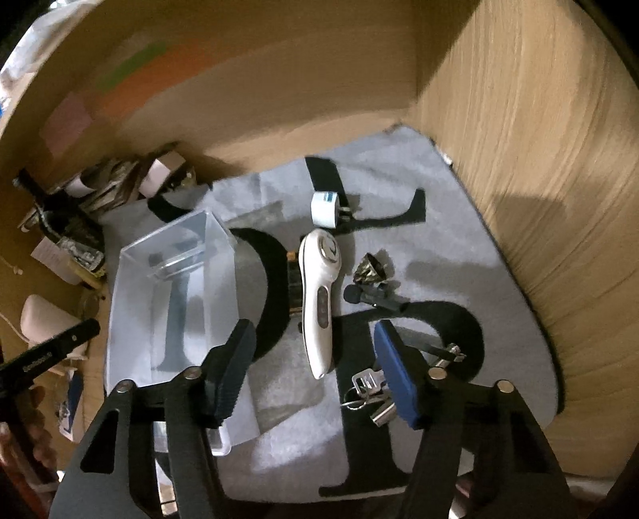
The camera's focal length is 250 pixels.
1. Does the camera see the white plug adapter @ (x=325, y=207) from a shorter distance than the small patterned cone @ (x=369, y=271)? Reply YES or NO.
NO
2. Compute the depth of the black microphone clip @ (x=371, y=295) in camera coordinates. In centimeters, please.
23.7 centimetres
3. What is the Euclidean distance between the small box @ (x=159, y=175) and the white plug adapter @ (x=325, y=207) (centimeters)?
27.1 centimetres
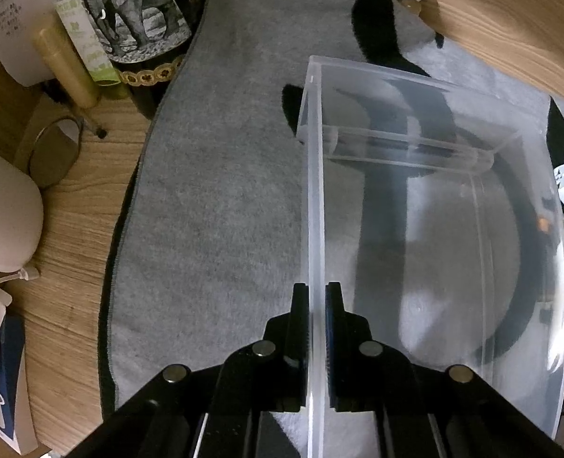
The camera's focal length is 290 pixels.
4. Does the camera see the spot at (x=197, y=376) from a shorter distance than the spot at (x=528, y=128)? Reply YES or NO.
YES
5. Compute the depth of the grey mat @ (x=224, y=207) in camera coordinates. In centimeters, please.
17.9 centimetres
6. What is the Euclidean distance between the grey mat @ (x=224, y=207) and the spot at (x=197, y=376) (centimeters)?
12.0 centimetres
